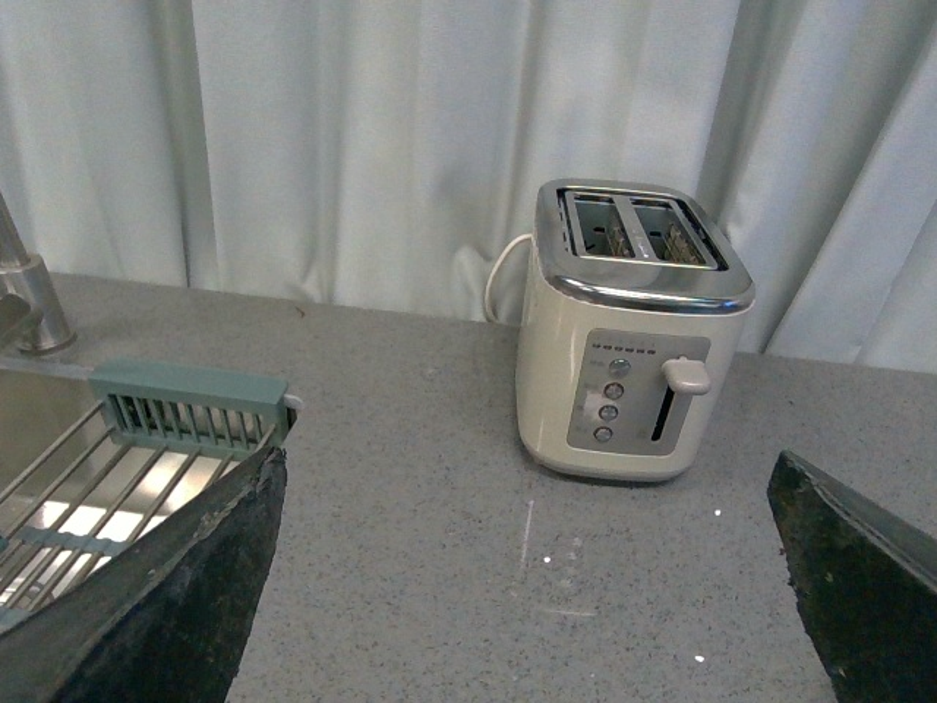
Quick one: lateral offset from the jaws to the toaster seen at (637, 353) in inches? Answer: Right 4.2 inches.
What forward advance puts the fingertips level with the toaster seen at (637, 353) in inches? Answer: 10.6 inches.
